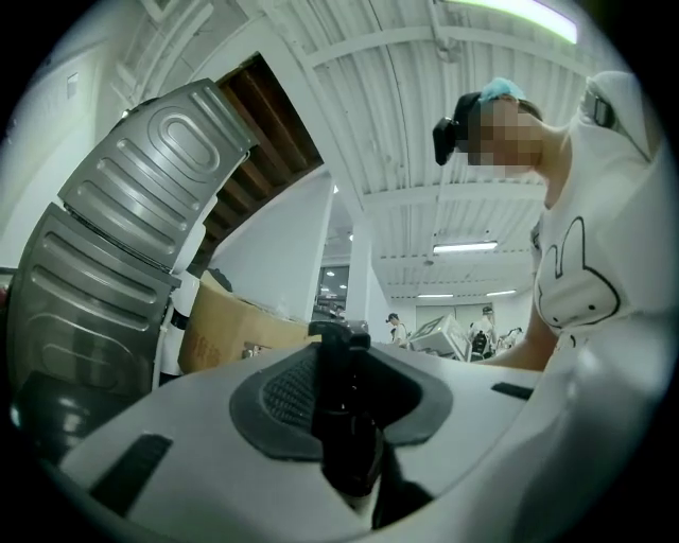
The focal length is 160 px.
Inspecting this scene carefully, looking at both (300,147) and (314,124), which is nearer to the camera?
(314,124)

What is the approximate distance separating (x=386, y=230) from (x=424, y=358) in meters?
2.91

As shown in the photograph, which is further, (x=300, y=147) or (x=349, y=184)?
(x=349, y=184)

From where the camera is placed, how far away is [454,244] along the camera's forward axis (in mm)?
2235

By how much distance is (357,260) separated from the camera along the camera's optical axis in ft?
6.78

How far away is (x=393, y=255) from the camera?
3.50 meters

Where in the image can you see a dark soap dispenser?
[345,424]

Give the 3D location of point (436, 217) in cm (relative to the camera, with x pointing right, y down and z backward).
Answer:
(158.9, -74.3, -223.6)

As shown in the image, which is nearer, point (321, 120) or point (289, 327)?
point (289, 327)

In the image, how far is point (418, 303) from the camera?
183.83 inches

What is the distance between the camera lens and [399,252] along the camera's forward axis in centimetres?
337.1

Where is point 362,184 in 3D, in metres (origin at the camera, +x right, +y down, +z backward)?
(0.346, -1.077, -1.978)

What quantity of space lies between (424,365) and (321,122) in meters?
1.67

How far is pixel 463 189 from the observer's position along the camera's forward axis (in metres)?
1.58

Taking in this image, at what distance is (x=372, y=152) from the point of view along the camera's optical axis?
5.064 feet

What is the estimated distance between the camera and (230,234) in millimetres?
1851

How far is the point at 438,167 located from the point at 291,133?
1.68 meters

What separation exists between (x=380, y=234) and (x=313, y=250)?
1969 millimetres
